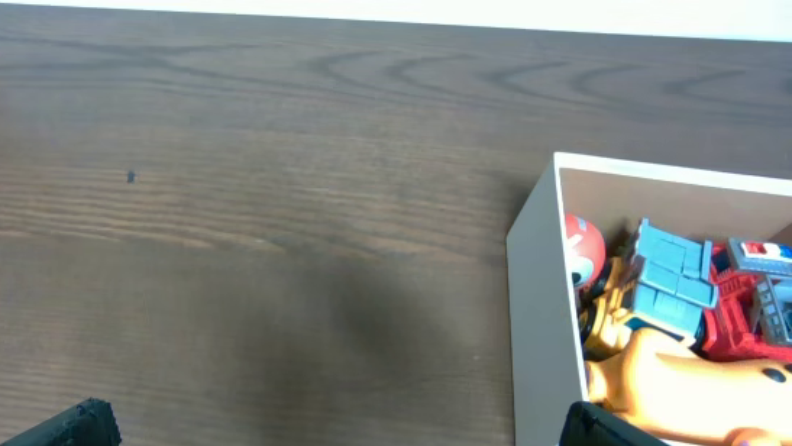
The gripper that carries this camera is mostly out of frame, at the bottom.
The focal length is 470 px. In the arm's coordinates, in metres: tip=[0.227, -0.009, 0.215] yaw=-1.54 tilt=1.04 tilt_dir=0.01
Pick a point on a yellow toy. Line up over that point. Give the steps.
Yellow toy: pixel (697, 400)
Where the gripper would land: below the picture
Gap right in the picture ≈ 0.196 m
Gap up in the picture ≈ 0.050 m
Picture right, in the arm's axes = (cos(yaw), sin(yaw)) = (cos(-1.54), sin(-1.54)) = (0.031, -1.000)
Picture up, in the arm's axes = (-sin(yaw), cos(yaw)) = (1.000, 0.031)
Move = gap right * picture right + gap up * picture up = 0.196 * (0.031, -1.000) + 0.050 * (1.000, 0.031) = (0.056, -0.194) m
Target = tip + move = (0.227, -0.009) + (0.056, -0.194) = (0.283, -0.203) m
Length of the move = sqrt(0.056^2 + (-0.194)^2) = 0.202 m
Already lined up (within 0.02 m)? 0.202 >= 0.02, so no
